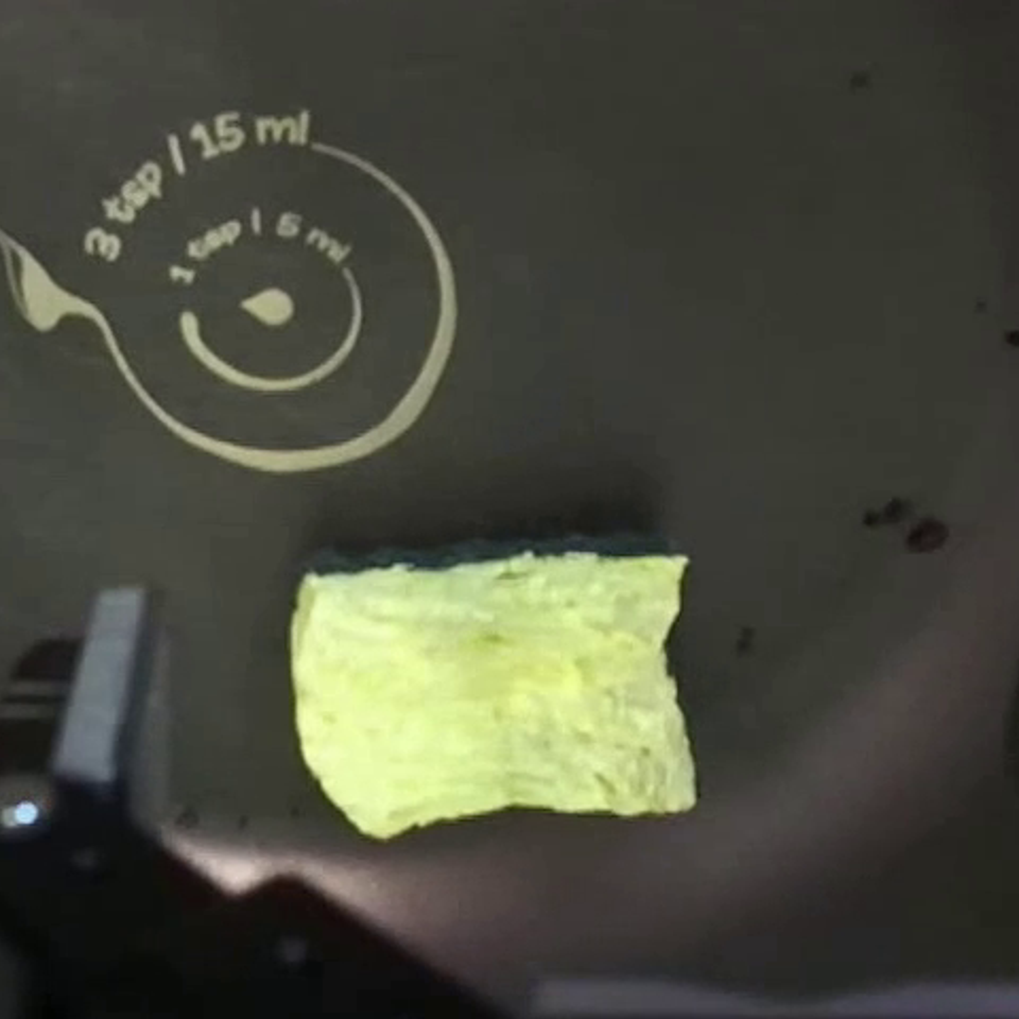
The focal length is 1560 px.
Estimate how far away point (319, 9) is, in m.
0.22
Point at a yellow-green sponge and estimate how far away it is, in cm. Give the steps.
Position in the image: (482, 684)
Edge pixels: (297, 709), (669, 676)
Size in the image = √((669 − 297)² + (709 − 676)²) = 373 px
Physical size ≈ 6.0 cm
Depth = focal length × physical size / size in the image = 1560 × 6.0 / 373 = 25.1 cm
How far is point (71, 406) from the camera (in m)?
0.26
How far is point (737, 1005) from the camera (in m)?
0.26
